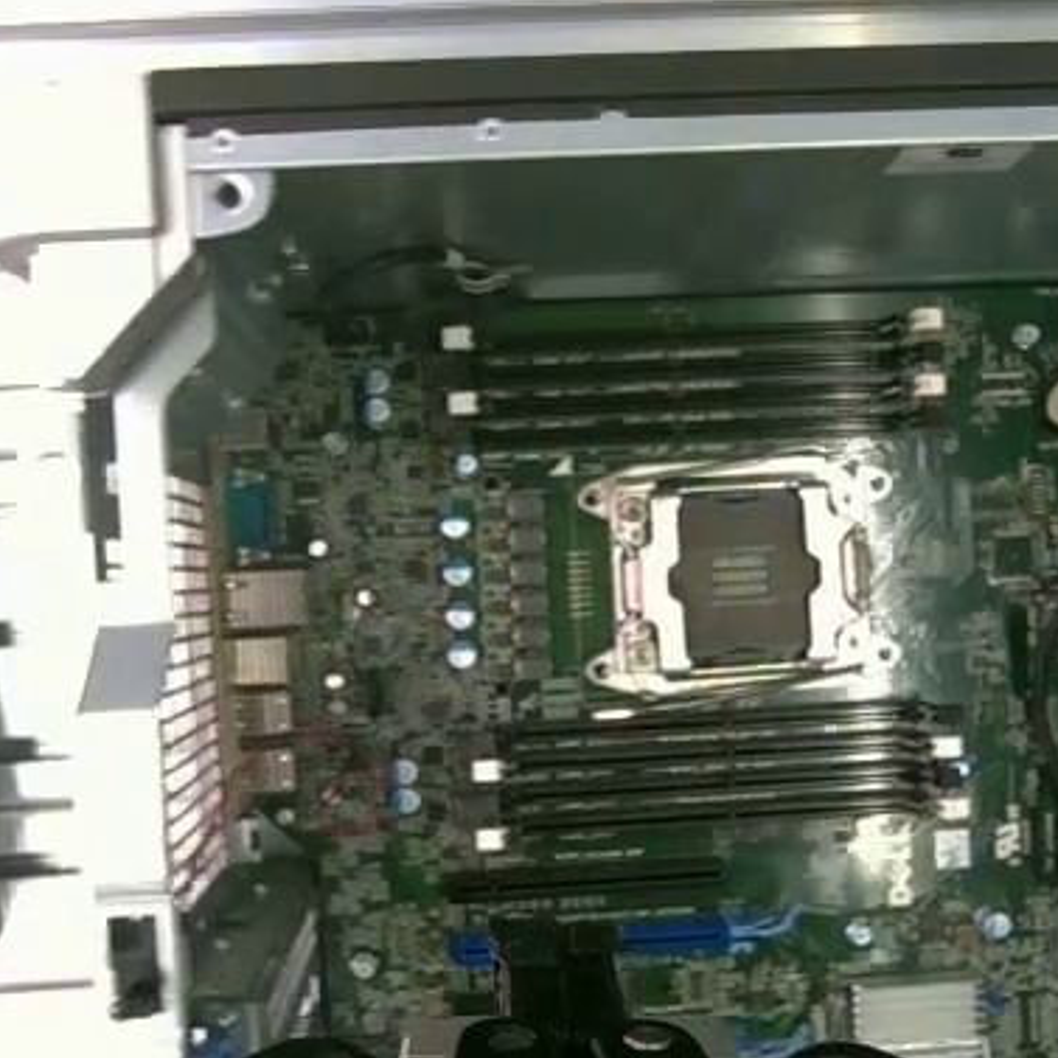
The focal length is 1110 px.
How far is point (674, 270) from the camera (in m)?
0.326
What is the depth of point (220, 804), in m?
0.323
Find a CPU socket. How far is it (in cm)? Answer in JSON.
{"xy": [739, 562], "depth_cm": 36.1}
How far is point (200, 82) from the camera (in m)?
0.207
